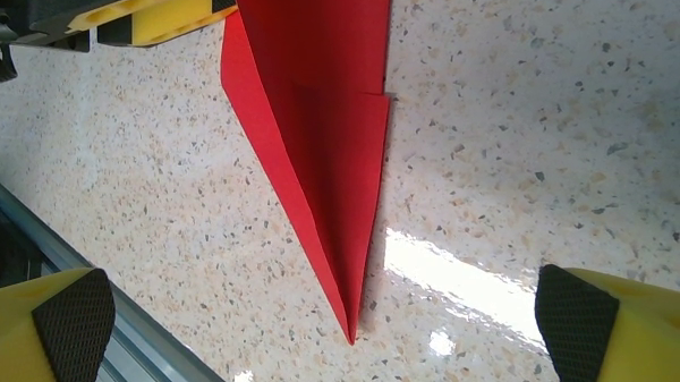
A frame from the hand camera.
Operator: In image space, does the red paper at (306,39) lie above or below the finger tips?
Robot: above
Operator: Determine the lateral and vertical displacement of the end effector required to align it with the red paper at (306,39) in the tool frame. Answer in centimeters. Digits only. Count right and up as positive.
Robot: -0.7, 2.2
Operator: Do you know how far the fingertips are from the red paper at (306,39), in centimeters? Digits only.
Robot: 11.8
